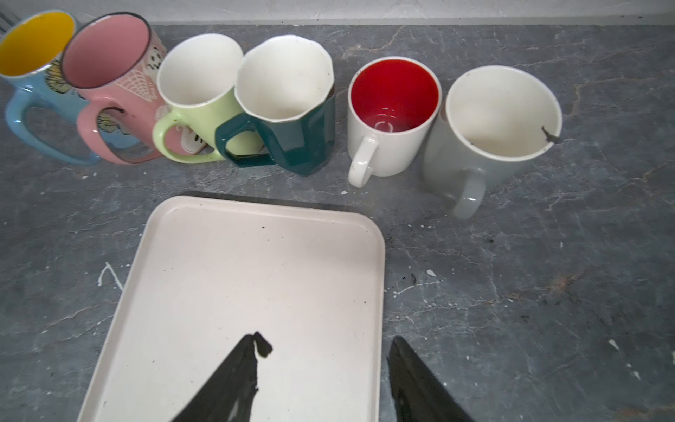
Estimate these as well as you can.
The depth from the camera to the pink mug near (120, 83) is 20.4 centimeters.
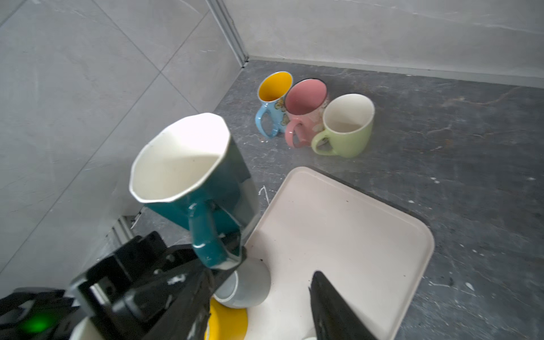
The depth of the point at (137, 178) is 14.8 centimeters.
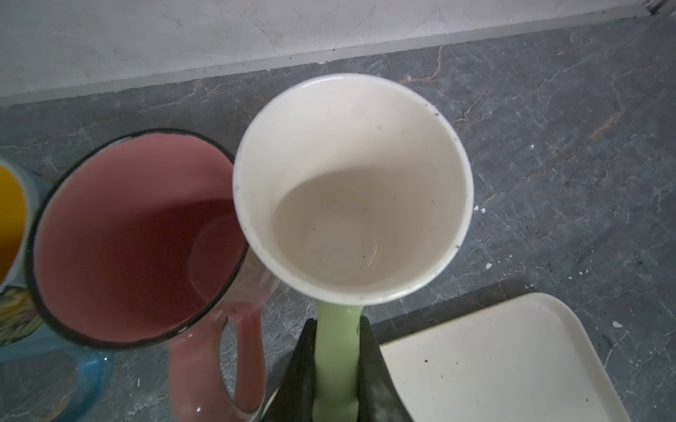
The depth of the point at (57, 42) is 23.2 centimeters.
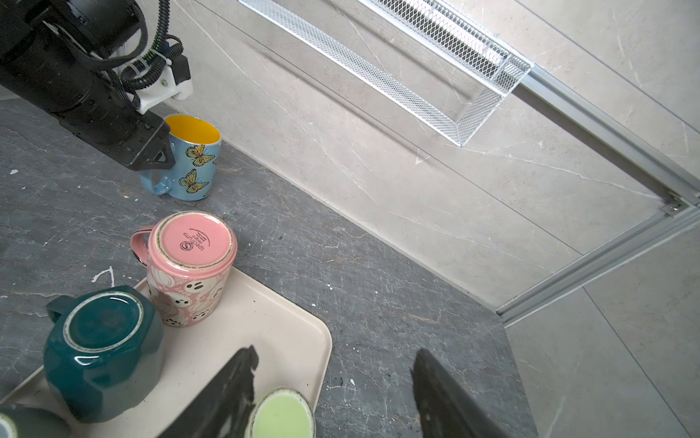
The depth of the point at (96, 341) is 18.7 centimeters.
